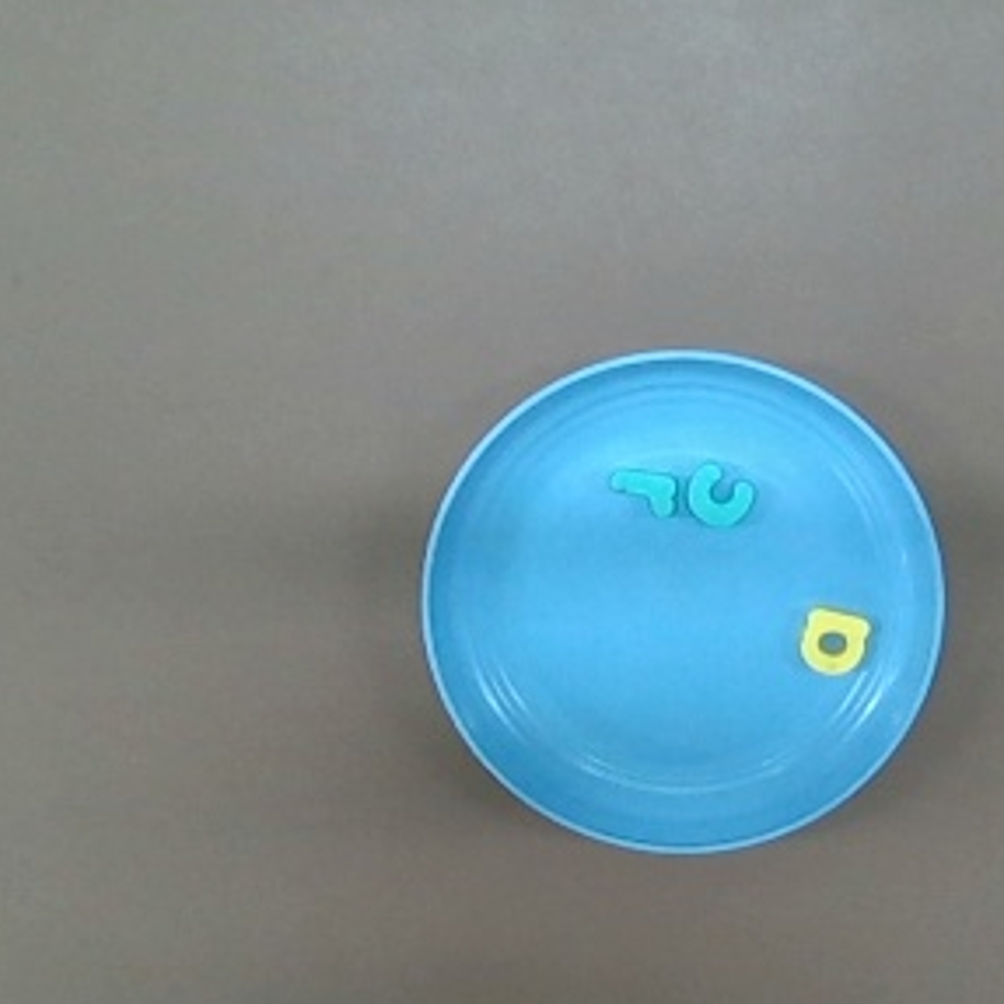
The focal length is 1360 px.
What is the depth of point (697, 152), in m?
0.498
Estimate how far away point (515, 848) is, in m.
0.569
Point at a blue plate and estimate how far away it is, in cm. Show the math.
Location: (683, 575)
Endpoints: (425, 603), (942, 603)
Size in the image = 942 - 425 = 517 px
True size ≈ 19.8 cm
Distance = focal length × true size / size in the image = 1360 × 19.8 / 517 = 52.1 cm
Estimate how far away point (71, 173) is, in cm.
51.1
